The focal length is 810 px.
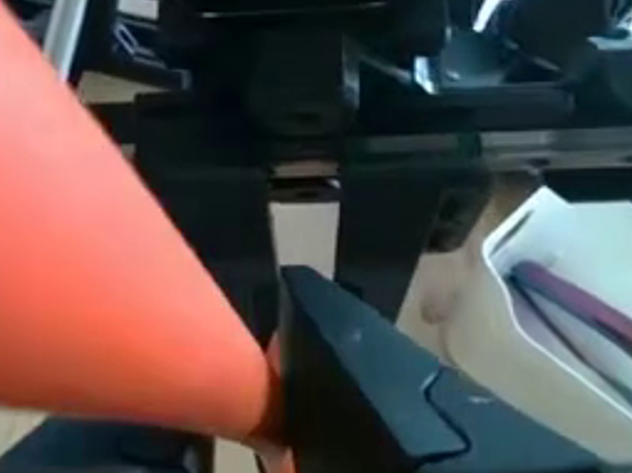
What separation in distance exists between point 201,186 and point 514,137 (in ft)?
0.221

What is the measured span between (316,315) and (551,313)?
49.6 centimetres

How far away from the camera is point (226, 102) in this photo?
0.561 ft

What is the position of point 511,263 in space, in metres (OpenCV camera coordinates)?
(0.130, 0.017, 0.585)

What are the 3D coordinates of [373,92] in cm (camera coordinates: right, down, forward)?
(1.2, -3.1, 17.7)

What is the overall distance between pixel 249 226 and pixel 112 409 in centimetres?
11.1

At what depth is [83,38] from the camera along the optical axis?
606 millimetres

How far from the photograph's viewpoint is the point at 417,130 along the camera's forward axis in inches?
7.01

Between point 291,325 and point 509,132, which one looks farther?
point 509,132

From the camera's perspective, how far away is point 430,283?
568 millimetres

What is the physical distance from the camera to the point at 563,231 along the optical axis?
0.583 m

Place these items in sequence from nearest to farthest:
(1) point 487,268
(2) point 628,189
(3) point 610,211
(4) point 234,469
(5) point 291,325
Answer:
(5) point 291,325 → (2) point 628,189 → (4) point 234,469 → (1) point 487,268 → (3) point 610,211

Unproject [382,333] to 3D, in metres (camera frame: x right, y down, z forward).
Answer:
(0.006, 0.010, 0.087)

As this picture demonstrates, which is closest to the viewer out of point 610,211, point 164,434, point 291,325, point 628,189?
point 164,434

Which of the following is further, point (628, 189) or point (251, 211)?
point (628, 189)

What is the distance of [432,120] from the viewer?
0.177m

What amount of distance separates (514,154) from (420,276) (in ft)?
1.287

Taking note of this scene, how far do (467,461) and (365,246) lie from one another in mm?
112

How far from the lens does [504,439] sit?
0.218 ft

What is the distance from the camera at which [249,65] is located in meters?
0.163

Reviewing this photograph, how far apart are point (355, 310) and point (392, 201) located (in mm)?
78

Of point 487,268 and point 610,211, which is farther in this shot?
point 610,211

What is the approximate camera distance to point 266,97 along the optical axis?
164 mm
